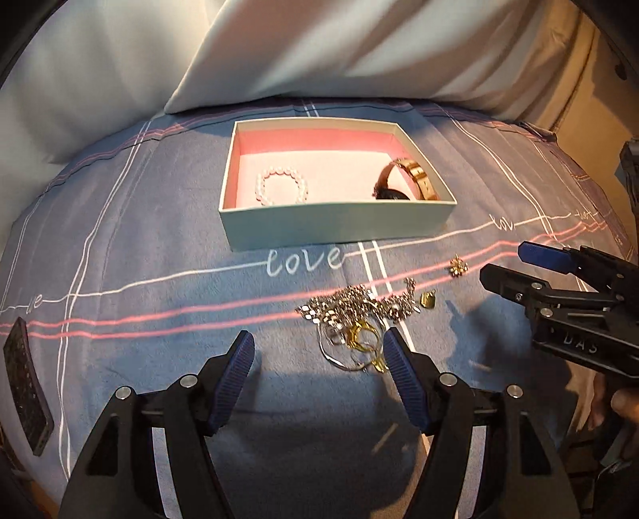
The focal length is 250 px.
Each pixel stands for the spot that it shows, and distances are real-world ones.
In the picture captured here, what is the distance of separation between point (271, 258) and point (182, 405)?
14.4 centimetres

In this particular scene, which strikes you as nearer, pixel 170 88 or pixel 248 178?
pixel 248 178

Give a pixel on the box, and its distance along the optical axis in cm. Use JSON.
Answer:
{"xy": [338, 226], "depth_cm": 19.2}

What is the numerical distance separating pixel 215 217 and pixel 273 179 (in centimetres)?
7.8

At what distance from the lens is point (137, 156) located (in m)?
0.279

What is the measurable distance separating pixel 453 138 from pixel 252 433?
1.597 ft

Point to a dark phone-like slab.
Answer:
[28,383]

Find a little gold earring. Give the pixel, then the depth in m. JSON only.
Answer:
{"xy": [458, 266], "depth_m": 0.205}

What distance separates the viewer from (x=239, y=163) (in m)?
0.260

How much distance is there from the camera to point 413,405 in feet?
0.244

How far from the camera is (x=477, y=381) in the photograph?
0.480 ft

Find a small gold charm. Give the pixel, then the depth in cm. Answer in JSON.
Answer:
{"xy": [428, 300], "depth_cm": 18.8}

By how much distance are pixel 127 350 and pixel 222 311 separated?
0.090m

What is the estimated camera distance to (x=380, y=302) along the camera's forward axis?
0.189 m

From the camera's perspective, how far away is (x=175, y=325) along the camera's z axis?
15.7cm

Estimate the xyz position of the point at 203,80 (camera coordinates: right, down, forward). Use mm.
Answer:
(-163, -264, 238)

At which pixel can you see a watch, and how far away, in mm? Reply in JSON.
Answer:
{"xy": [403, 180], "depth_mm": 273}

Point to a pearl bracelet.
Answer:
(282,186)

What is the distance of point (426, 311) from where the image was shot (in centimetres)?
18.4

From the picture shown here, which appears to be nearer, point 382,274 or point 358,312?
point 358,312

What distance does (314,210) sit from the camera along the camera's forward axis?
0.173m

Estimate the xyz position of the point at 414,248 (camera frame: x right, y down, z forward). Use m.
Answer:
(0.089, -0.018, 0.217)

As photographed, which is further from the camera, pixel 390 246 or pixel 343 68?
pixel 343 68
